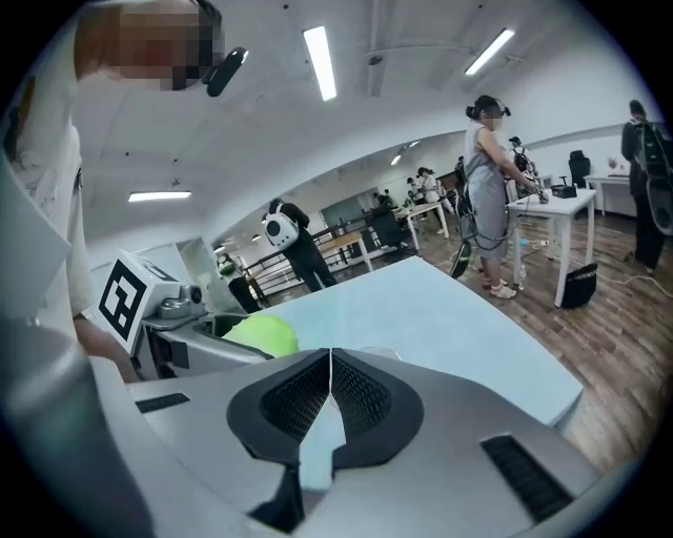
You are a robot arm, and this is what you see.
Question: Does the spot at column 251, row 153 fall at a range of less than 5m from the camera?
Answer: Yes

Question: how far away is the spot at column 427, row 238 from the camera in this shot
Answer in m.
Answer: 3.10

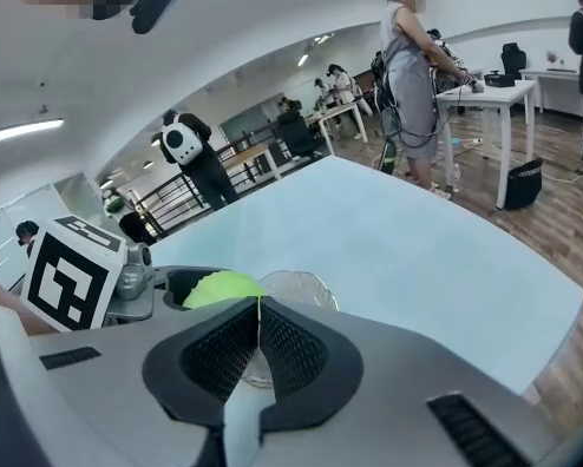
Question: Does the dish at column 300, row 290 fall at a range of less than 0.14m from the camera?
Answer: No

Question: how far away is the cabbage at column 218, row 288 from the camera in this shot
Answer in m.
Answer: 0.16

